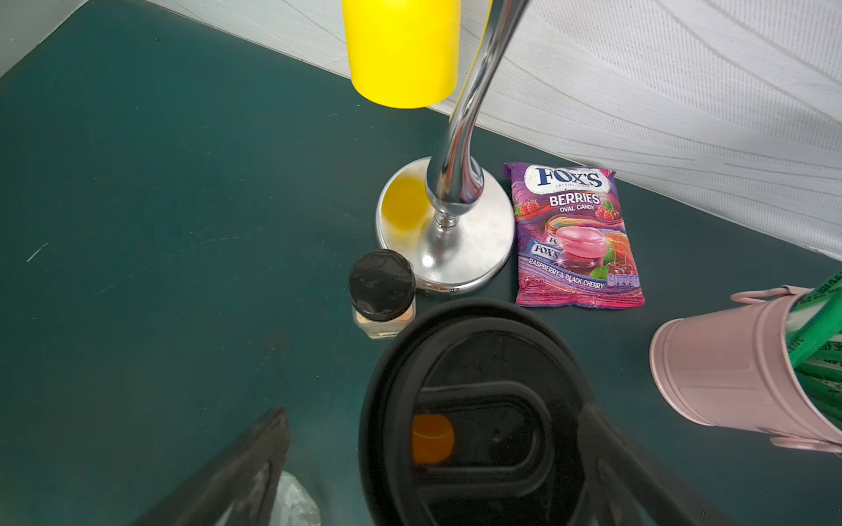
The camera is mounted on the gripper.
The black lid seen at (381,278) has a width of 4.2 cm.
